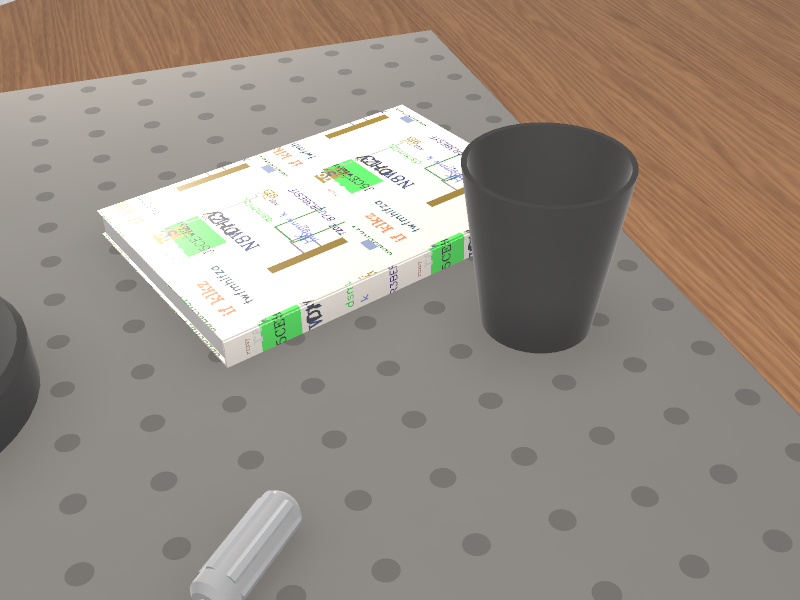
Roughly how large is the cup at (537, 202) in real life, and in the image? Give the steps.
True span ≈ 11.9 cm
Edge pixels: (496, 340), (562, 123)
Span in pixels = √((562 − 496)² + (340 − 123)²) = 227 px
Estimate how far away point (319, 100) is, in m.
0.767
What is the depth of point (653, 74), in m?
2.825
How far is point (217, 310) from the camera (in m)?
0.525
